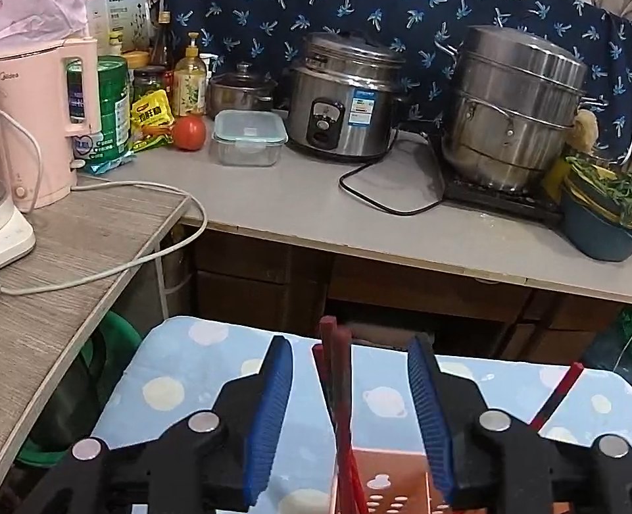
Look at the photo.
Is the spot at pixel 321,8 or is the bright red chopstick at pixel 556,397 the farther one from the camera?
[A] the spot at pixel 321,8
[B] the bright red chopstick at pixel 556,397
A
Could you estimate how far the spot at pixel 606,470 is from the camera?
[A] 2 inches
[B] 5 inches
A
Find the depth of the spot at pixel 425,149.
[A] 178 inches
[B] 42 inches
[C] 86 inches
[D] 367 inches
B
Which of these two is further from the camera: the spot at pixel 191,392, the spot at pixel 341,211?
[A] the spot at pixel 341,211
[B] the spot at pixel 191,392
A
Range to the spot at pixel 162,370?
[A] 24 inches
[B] 17 inches
[C] 11 inches
B
Measure the bright red chopstick at pixel 556,397 to the spot at pixel 152,379, straight line.
[A] 28 inches
[B] 15 inches
[C] 51 inches
[D] 92 inches
B
Camera-to-spot at pixel 152,379 range?
[A] 16 inches
[B] 6 inches
[C] 10 inches
[D] 27 inches
A
Now find how far the spot at pixel 606,470 is from the spot at pixel 341,211.
[A] 172 inches
[B] 26 inches
[C] 48 inches
[D] 91 inches
B
